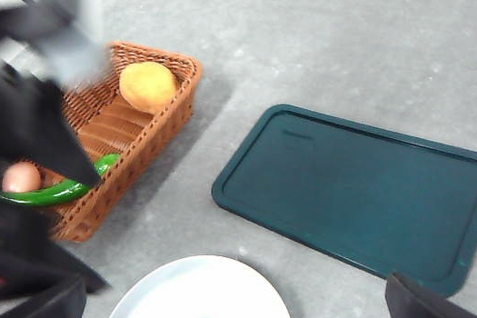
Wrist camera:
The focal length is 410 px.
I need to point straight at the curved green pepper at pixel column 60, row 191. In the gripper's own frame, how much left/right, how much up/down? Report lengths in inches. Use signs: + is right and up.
-8.1, -4.1
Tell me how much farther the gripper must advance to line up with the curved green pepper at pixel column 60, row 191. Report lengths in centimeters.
34.4
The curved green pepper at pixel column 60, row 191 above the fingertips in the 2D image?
yes
